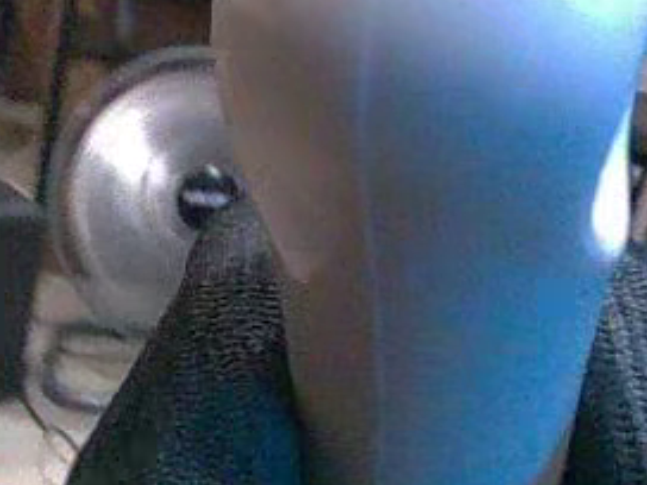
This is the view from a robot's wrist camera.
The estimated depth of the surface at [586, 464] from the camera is 7cm.
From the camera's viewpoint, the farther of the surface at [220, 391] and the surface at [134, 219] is the surface at [134, 219].
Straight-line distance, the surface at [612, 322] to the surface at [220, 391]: 3cm.
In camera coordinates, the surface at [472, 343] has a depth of 6cm.
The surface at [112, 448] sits 6cm from the camera.
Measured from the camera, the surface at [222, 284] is 7cm away.
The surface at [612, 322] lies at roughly 7cm from the camera.
